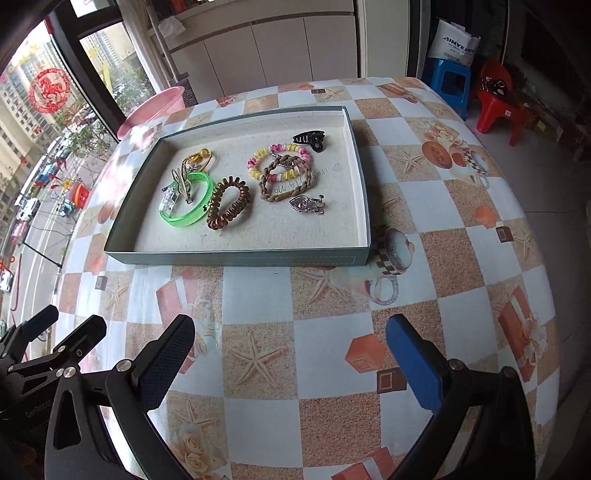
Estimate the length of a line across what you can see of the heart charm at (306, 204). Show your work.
True size ≈ 3.3 cm
Edges: (290, 204), (324, 204)
Apparent size = 324 - 290 = 34 px
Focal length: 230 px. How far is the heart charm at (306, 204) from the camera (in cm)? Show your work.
Distance = focal length * true size / apparent size = 230 * 3.3 / 34 = 22.3 cm
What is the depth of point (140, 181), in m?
0.266
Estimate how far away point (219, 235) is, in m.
0.226
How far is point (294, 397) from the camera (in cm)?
15.3
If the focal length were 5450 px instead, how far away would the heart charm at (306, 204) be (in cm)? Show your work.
Distance = focal length * true size / apparent size = 5450 * 3.3 / 34 = 529.0 cm
